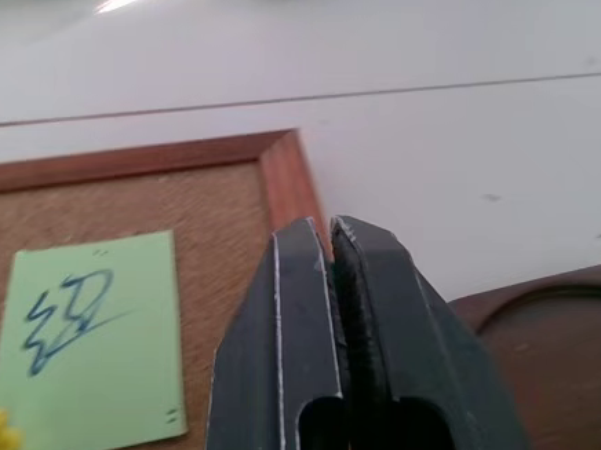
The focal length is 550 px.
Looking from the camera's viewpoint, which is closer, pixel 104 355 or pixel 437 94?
pixel 104 355

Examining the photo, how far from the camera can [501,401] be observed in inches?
2.45

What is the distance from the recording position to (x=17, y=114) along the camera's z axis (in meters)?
0.26

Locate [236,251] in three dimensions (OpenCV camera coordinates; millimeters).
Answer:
(-22, 9, 185)

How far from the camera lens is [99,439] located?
13.7cm

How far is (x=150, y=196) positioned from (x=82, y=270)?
0.04 meters

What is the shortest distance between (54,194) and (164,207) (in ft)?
0.15

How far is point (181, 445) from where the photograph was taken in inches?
5.42

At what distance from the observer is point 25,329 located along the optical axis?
0.16 metres

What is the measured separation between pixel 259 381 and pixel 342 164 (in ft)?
0.57

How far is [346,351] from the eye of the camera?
70 mm

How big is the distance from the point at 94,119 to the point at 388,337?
227 millimetres

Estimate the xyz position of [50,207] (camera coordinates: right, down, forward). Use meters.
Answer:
(-0.098, -0.007, 0.203)

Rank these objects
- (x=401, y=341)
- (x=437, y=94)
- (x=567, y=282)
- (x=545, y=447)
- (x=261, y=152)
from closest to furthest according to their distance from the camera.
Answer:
(x=401, y=341) < (x=545, y=447) < (x=567, y=282) < (x=261, y=152) < (x=437, y=94)

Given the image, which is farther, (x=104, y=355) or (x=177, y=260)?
(x=177, y=260)

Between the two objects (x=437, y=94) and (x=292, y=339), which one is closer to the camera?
(x=292, y=339)

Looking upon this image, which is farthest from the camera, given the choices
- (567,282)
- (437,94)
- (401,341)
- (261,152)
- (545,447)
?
(437,94)

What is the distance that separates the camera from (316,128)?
0.813 ft

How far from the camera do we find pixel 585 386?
15.4 cm

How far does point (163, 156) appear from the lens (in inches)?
8.68

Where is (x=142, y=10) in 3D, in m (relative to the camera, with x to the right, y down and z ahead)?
(-0.107, -0.146, 0.353)

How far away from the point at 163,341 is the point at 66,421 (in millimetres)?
34
